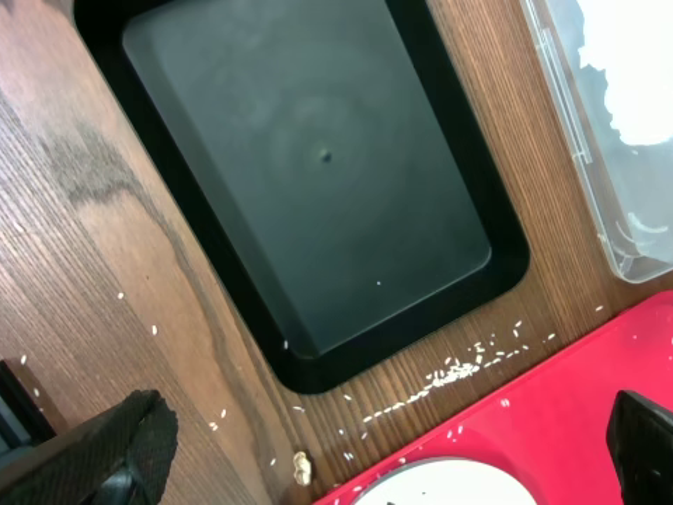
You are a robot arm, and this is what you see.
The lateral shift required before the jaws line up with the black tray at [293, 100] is 6.6 cm to the left.
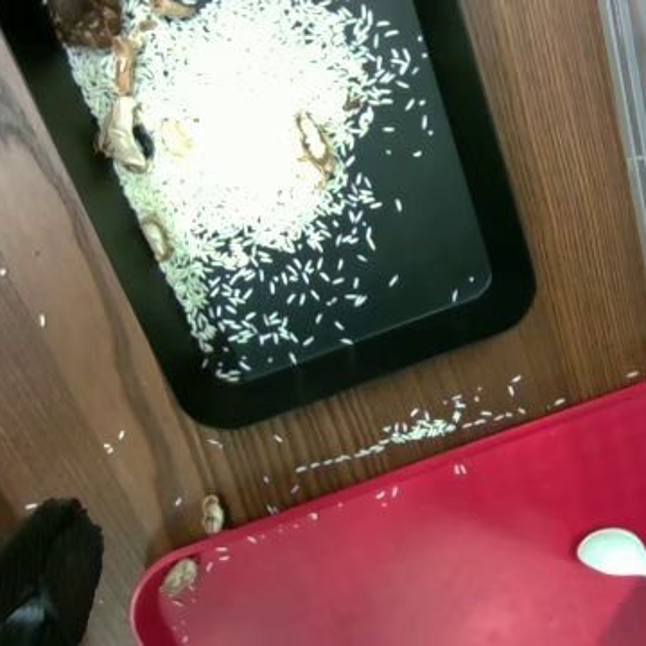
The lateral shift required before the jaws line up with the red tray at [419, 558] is 2.6 cm to the right.
